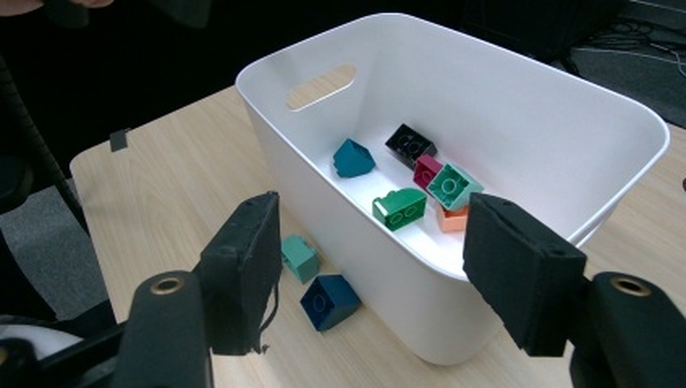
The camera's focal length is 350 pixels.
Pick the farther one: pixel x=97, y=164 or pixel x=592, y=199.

pixel x=97, y=164

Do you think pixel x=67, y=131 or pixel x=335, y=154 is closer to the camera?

pixel x=335, y=154

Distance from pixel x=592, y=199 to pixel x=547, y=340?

22.4 centimetres

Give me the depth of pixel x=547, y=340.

7.1 centimetres

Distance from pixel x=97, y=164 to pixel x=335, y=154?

32.1 centimetres

